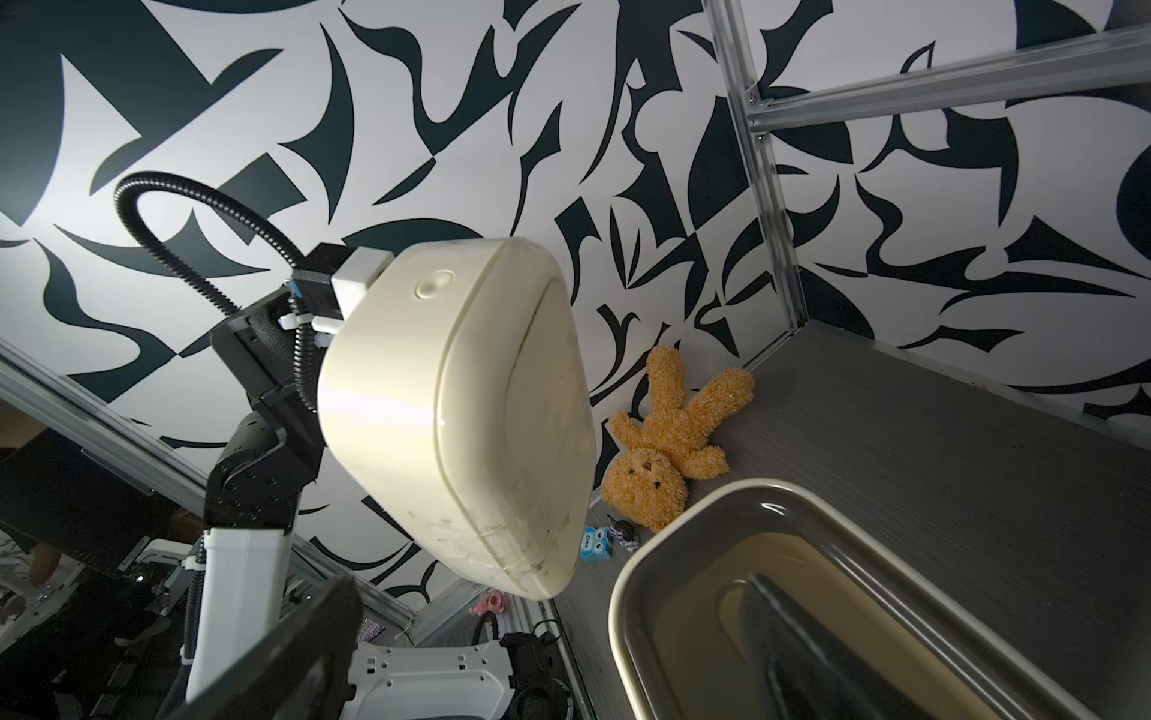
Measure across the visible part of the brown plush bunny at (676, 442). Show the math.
True size ≈ 21.2 cm
Endpoints: (610, 420), (725, 459)
Size in pixels = √((725 − 610)² + (459 − 420)²) = 121 px
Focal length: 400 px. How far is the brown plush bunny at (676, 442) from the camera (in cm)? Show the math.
Depth = focal length × true size / size in pixels = 400 × 21.2 / 121 = 70.1 cm
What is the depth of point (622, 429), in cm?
76.7
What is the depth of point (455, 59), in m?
0.513
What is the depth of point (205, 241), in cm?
49.1
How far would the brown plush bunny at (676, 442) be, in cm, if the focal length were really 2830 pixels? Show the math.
Depth = focal length × true size / size in pixels = 2830 × 21.2 / 121 = 495.8 cm
